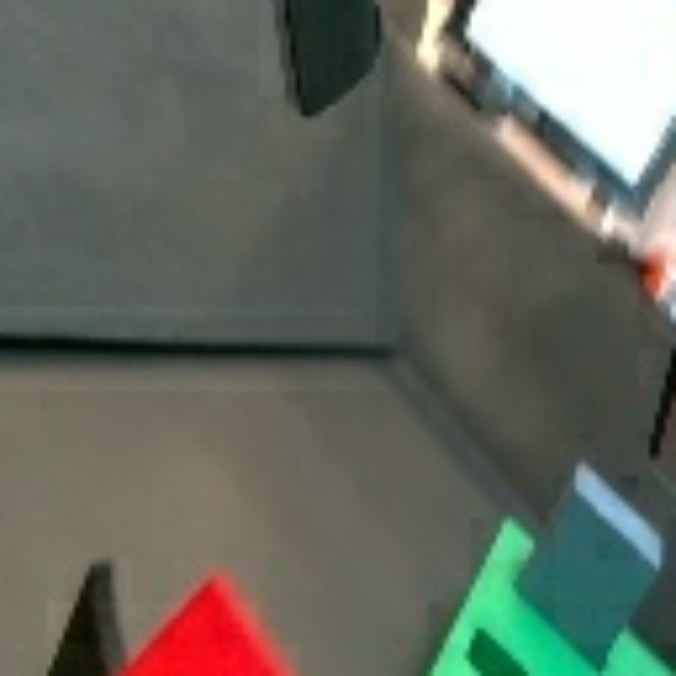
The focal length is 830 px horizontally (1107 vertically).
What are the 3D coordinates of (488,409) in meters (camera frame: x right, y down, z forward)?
(0.114, 0.041, 0.615)

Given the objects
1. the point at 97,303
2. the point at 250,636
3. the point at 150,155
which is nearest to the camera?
the point at 250,636

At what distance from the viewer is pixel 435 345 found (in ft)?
2.111

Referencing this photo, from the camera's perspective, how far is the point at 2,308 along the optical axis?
39.4cm

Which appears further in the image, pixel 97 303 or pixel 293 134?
pixel 293 134

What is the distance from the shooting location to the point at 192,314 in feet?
1.598

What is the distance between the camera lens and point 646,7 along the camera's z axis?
2.453 meters

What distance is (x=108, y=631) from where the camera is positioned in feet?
0.719

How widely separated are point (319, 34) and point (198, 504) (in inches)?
10.32

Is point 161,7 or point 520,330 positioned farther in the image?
point 520,330

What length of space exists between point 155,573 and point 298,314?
0.772 ft

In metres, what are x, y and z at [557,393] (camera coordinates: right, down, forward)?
(0.161, 0.031, 0.591)

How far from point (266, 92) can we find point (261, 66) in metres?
0.013

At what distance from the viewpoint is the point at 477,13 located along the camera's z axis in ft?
8.931

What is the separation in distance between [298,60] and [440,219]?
1.650 feet

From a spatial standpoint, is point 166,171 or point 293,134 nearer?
point 166,171

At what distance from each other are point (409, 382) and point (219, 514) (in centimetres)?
25.9

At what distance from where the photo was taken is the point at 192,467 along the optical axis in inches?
16.29

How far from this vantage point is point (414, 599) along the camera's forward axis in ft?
1.434

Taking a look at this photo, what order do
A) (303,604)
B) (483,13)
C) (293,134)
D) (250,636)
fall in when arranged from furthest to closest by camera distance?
1. (483,13)
2. (293,134)
3. (303,604)
4. (250,636)

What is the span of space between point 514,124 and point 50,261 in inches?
96.38

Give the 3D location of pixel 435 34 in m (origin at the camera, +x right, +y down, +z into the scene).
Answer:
(0.350, -0.802, 2.925)

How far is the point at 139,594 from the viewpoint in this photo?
33.8 cm
